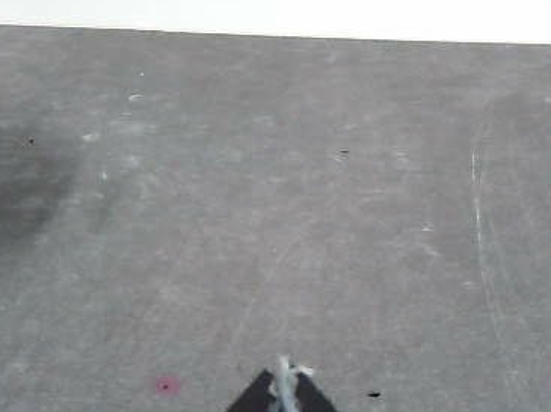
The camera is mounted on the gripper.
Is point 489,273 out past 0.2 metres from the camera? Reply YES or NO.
YES
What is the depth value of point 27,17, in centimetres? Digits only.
75.1
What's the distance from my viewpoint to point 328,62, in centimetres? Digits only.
67.9
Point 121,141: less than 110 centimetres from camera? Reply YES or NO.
YES
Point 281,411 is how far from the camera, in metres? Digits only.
0.108
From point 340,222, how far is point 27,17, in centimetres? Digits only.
50.1
